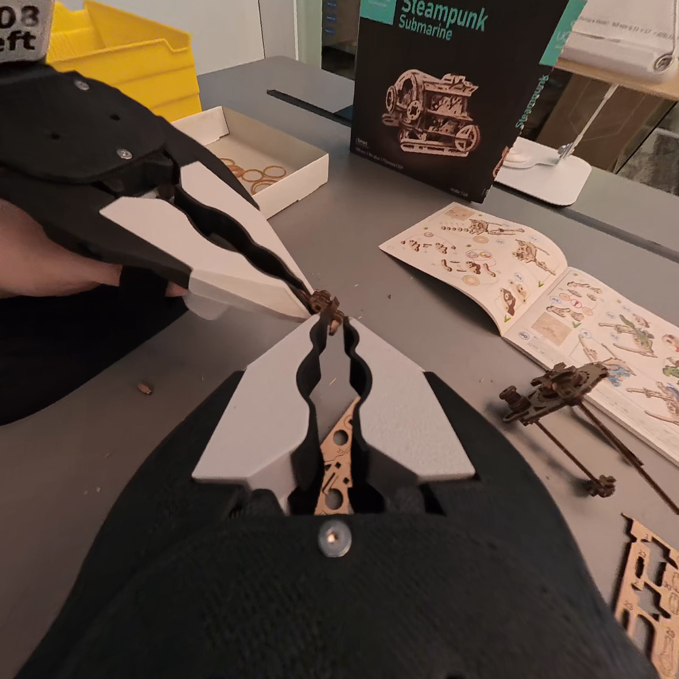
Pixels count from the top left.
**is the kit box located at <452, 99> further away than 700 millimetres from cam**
Nope

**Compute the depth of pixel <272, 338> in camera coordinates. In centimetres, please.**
23.0 centimetres.

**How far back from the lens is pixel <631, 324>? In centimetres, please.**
Maybe 26.5 centimetres.

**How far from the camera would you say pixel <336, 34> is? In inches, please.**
Close to 112.0 inches.

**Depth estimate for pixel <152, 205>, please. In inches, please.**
About 5.0 inches.

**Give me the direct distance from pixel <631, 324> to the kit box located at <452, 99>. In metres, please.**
It's about 0.286 metres.

